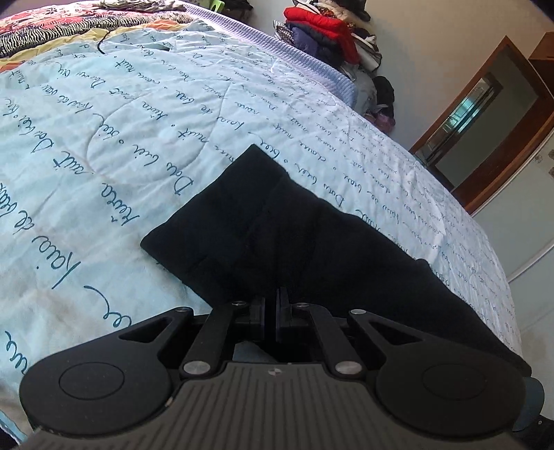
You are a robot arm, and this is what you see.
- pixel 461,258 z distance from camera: 44.9 cm
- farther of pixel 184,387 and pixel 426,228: Pixel 426,228
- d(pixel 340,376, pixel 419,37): 280.6 cm
